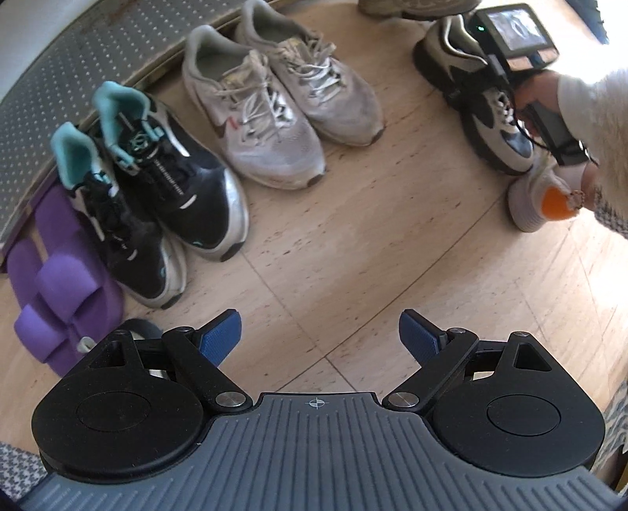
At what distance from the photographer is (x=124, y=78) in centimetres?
27.6

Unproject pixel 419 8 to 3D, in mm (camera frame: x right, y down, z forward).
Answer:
(130, -306, 268)

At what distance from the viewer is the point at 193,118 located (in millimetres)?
329

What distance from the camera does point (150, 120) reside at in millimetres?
242

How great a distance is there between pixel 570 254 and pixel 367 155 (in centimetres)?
40.9

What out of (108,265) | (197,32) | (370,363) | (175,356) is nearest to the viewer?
(175,356)

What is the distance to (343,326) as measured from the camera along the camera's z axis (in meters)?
0.34

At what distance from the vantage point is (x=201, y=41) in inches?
9.99

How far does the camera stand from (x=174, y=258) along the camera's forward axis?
29.0 centimetres

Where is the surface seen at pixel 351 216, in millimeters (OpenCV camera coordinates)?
(38, -34, 344)

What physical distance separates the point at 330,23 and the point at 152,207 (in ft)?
1.21

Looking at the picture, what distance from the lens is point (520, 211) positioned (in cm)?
33.3

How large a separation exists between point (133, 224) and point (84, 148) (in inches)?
4.72

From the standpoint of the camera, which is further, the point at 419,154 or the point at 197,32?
the point at 419,154

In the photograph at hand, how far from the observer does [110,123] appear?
0.800ft

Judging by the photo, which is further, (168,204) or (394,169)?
(394,169)

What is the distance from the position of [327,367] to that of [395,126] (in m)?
0.32

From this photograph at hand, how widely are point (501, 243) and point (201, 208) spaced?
1.284ft

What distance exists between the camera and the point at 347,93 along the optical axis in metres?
0.31

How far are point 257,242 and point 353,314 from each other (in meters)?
0.14

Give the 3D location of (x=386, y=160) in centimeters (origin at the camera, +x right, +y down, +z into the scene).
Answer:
(8.6, -10.7, 35.2)

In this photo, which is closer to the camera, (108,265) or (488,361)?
(488,361)

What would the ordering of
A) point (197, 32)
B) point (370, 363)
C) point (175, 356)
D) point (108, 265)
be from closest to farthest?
point (175, 356)
point (197, 32)
point (108, 265)
point (370, 363)
